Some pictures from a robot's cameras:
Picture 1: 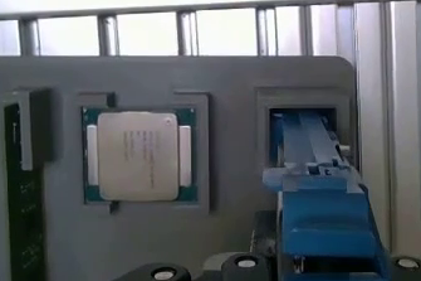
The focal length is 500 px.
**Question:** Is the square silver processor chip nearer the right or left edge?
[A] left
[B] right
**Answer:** [A]

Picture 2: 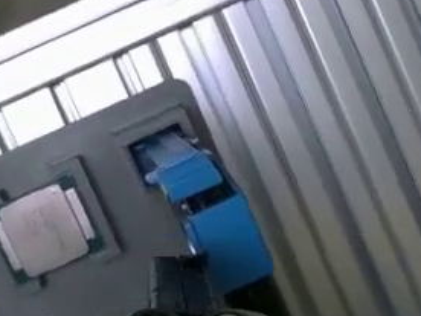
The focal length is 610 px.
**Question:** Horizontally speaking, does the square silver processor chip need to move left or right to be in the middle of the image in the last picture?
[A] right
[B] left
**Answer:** [A]

